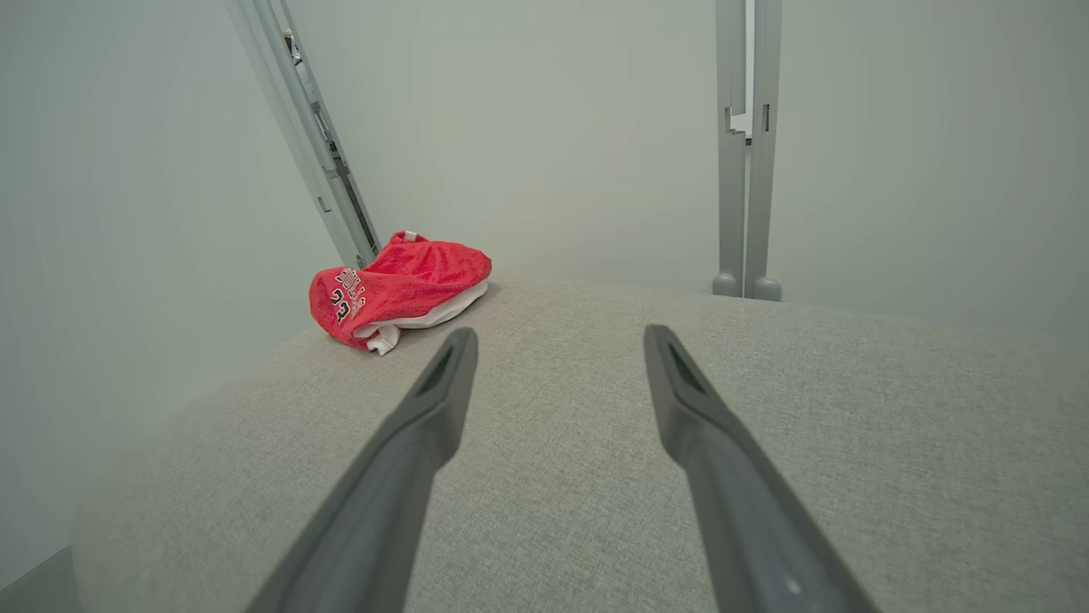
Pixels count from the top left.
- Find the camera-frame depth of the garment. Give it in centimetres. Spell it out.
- Forty-four centimetres
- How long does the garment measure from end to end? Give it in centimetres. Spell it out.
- Twenty-one centimetres
